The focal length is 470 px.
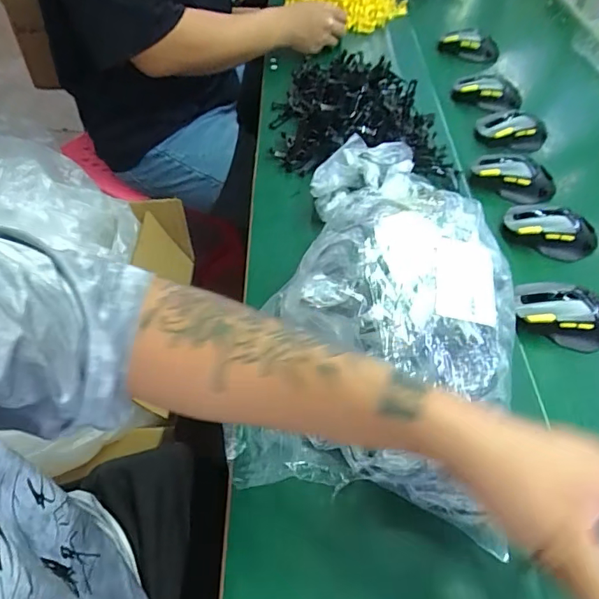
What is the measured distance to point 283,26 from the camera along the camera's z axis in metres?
0.78

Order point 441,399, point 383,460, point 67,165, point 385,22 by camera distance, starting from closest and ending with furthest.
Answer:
point 441,399 < point 383,460 < point 67,165 < point 385,22

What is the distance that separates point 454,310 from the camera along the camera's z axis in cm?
38.3

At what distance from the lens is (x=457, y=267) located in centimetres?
39.3

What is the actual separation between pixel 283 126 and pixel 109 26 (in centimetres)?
28.0

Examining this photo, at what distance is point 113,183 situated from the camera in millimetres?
1098

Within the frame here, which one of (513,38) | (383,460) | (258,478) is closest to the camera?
(383,460)

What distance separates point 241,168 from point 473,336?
2.608 ft

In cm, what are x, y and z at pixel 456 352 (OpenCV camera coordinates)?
(12.3, 4.1, 36.9)

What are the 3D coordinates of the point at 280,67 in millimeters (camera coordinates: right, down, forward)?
(-33, -404, 820)

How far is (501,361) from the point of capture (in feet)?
1.26

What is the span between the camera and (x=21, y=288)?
251 millimetres

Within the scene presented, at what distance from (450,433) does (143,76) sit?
2.413 feet

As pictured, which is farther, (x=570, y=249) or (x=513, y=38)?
(x=513, y=38)

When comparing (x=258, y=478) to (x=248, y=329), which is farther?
(x=258, y=478)

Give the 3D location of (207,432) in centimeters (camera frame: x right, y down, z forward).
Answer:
(-15.0, 21.6, 76.7)

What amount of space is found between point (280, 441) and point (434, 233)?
0.23 m

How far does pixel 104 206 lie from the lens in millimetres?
780

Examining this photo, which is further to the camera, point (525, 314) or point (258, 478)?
point (525, 314)

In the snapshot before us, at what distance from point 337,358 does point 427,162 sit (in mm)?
455

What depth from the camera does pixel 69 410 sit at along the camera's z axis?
1.000 feet

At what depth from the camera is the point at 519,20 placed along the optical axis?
1217mm

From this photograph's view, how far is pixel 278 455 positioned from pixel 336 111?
0.48 m
